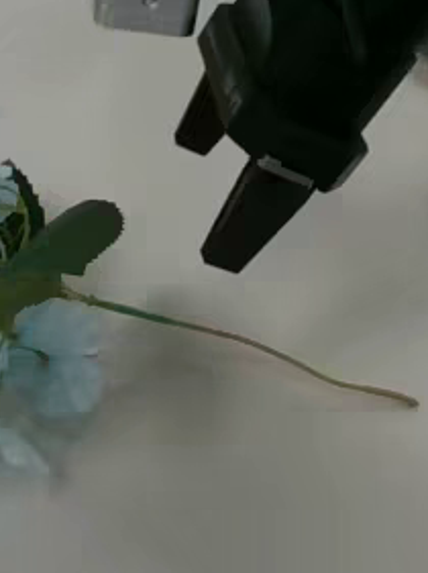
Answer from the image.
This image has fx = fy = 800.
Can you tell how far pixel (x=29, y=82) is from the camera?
0.560 m, roughly.
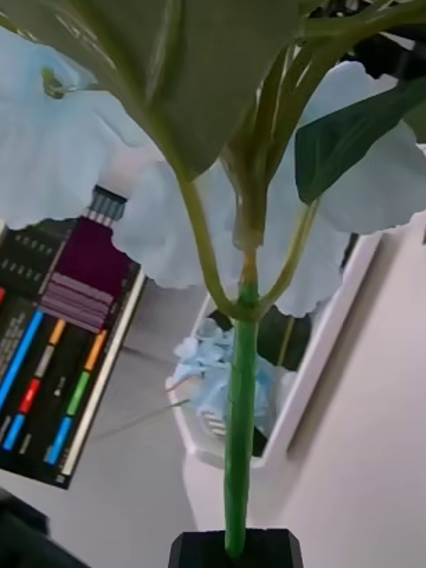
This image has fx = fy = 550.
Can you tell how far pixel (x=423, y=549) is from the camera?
0.425 m, roughly.
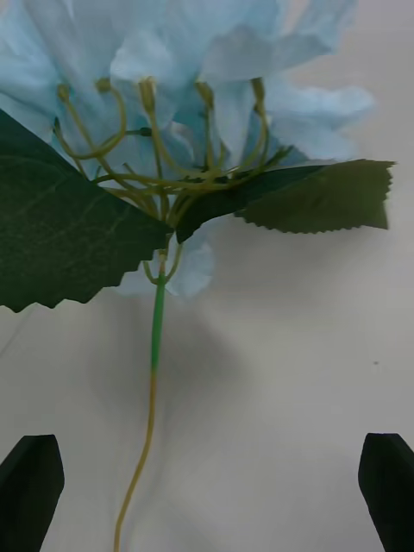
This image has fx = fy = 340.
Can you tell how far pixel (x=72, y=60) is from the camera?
0.106 m, roughly.
